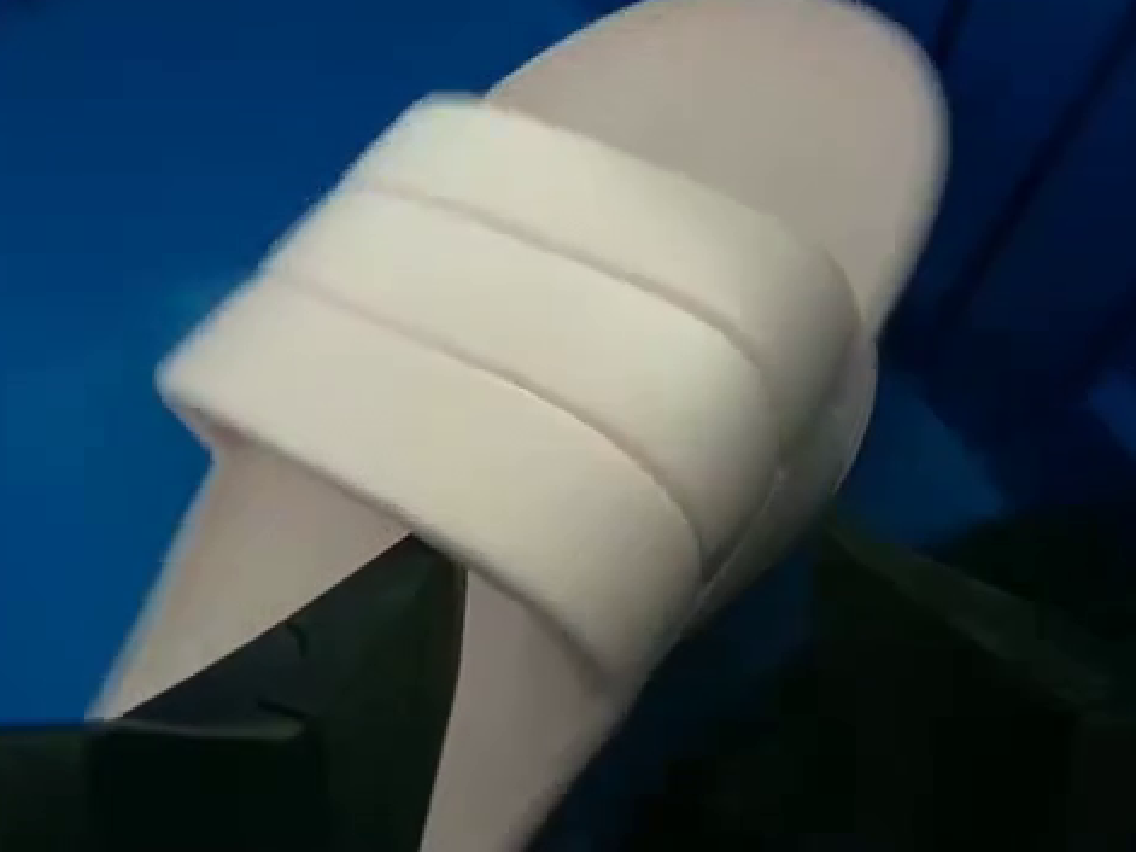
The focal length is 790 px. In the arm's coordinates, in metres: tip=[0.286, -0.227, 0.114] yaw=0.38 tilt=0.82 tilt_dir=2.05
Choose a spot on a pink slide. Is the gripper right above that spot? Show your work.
Pink slide: pixel (536, 418)
Where the gripper would land: (657, 547)
Offset right in the picture ≈ -0.016 m
Offset up in the picture ≈ 0.016 m
Picture right, in the arm's axes = (cos(yaw), sin(yaw)) = (cos(0.38), sin(0.38)) = (0.929, 0.371)
Picture up, in the arm's axes = (-sin(yaw), cos(yaw)) = (-0.371, 0.929)
Move = offset right * picture right + offset up * picture up = -0.016 * (0.929, 0.371) + 0.016 * (-0.371, 0.929) = (-0.021, 0.009) m
New position = tip + move = (0.286, -0.227) + (-0.021, 0.009) = (0.265, -0.218) m
Distance to move = sqrt((-0.021)^2 + 0.009^2) = 0.023 m
Lined up (within 0.02 m)? 0.023 >= 0.02, so no
